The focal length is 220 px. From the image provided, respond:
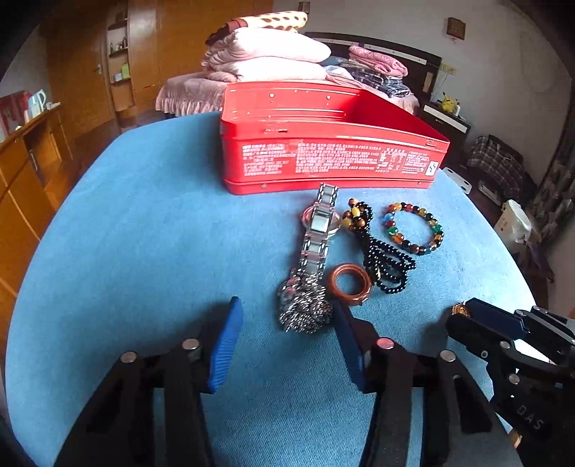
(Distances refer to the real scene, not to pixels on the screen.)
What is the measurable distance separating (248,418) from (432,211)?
0.790 ft

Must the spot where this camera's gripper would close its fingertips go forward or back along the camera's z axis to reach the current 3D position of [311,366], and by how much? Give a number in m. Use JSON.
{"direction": "back", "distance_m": 0.027}

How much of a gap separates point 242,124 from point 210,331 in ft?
0.44

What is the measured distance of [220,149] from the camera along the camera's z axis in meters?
0.25

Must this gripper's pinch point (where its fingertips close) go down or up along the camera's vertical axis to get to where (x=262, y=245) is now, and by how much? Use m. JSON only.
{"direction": "up", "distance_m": 0.034}

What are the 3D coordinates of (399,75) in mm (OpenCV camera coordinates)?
(876, -1323, 1183)

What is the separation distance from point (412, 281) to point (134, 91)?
3.48 m

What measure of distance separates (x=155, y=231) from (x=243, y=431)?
15.5cm

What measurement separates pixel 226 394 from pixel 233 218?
12.7 centimetres

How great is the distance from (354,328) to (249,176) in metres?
0.14

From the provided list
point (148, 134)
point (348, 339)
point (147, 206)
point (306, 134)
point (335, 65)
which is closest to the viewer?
point (348, 339)

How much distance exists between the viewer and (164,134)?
290mm

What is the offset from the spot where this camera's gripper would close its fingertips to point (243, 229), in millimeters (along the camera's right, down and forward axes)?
(-32, -46, 33)

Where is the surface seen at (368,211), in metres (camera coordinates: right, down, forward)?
(0.064, -0.027, 0.166)

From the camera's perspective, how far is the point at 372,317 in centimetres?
12.3

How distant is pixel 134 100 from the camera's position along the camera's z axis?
1985 mm

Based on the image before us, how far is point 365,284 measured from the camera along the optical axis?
133 millimetres

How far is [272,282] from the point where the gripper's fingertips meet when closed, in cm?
1.6

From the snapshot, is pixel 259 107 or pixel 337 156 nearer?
pixel 337 156

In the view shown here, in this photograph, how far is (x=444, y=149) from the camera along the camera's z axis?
186 millimetres

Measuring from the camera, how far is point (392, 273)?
142 mm

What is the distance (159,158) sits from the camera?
0.775ft

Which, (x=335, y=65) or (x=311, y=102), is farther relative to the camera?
(x=335, y=65)

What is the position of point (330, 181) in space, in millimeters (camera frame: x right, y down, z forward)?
(40, -59, 197)

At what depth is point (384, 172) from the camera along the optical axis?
200mm

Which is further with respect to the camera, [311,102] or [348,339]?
[311,102]

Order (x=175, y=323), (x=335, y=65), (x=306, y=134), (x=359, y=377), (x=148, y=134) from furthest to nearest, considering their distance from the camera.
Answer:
(x=335, y=65) → (x=148, y=134) → (x=306, y=134) → (x=175, y=323) → (x=359, y=377)
